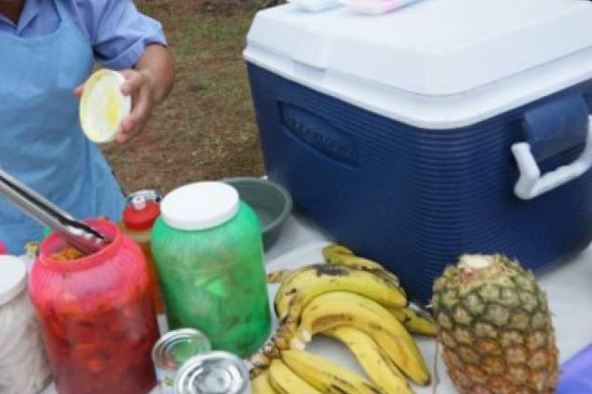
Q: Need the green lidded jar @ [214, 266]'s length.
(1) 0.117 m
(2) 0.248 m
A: 2
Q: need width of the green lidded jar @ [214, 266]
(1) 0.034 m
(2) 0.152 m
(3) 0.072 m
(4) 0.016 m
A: 2
